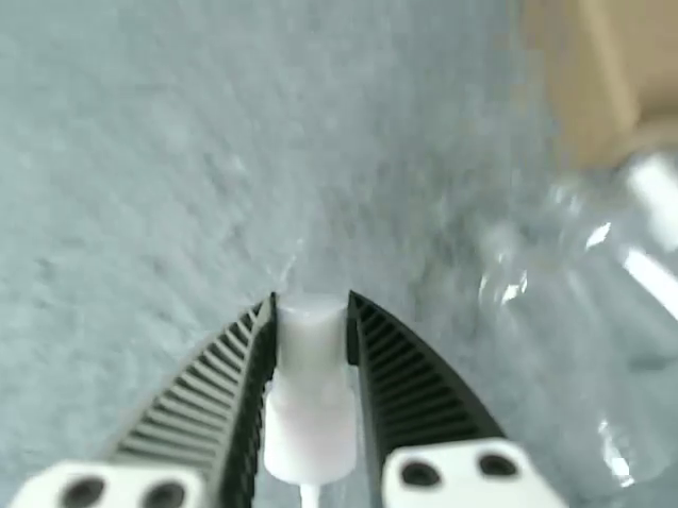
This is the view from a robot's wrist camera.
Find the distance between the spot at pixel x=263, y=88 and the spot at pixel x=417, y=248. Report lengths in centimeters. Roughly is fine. 11cm
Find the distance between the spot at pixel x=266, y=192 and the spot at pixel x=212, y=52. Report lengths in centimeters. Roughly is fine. 8cm
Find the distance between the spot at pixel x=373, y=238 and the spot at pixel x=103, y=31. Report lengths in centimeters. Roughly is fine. 18cm
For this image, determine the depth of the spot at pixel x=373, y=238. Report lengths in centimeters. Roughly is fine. 22cm
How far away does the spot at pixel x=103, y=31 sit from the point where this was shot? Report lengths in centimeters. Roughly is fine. 25cm
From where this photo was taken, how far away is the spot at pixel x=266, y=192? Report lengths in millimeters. 231mm
